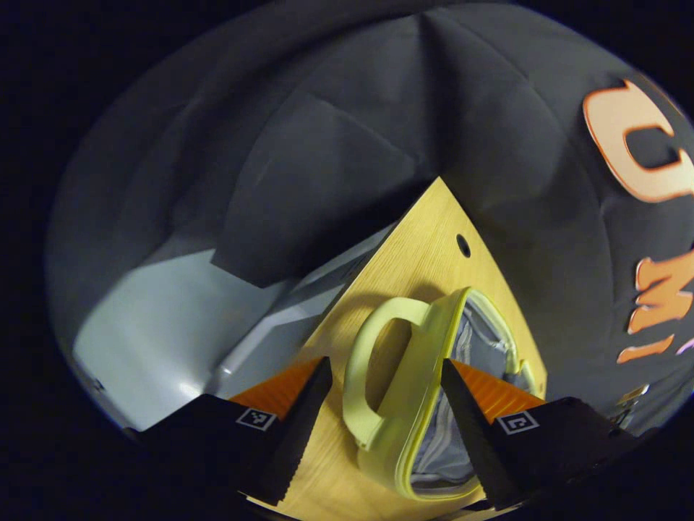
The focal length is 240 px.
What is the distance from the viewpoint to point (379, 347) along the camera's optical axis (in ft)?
0.665

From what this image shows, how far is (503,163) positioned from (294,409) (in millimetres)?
587

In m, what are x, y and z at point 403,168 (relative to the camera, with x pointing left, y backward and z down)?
(-0.132, -0.530, -0.264)

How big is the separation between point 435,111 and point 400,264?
42.5cm

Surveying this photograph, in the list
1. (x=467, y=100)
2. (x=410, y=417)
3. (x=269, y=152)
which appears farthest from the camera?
(x=269, y=152)

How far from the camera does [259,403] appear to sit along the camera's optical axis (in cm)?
8.5

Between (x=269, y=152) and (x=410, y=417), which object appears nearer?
(x=410, y=417)

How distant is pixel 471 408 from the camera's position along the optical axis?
75 mm

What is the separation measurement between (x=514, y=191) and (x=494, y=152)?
0.114 meters

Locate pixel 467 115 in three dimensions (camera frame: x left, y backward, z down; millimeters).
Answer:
(-239, -357, -364)

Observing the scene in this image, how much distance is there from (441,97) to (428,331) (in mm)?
530

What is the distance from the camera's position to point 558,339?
20.82 inches

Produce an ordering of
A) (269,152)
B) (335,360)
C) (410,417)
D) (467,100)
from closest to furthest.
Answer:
(410,417)
(335,360)
(467,100)
(269,152)

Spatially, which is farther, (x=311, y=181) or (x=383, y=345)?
(x=311, y=181)

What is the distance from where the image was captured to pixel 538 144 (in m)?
0.312

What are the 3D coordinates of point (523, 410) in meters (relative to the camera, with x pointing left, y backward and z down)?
(-0.073, -0.057, 0.076)

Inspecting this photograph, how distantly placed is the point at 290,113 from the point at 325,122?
0.302 ft

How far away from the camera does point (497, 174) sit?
0.414 metres

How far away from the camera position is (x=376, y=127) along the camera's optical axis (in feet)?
1.528

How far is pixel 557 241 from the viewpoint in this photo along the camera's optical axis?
1.223ft

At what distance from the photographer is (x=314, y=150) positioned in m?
0.520

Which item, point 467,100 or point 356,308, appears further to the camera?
point 467,100

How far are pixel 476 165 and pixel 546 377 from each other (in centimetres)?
112.8
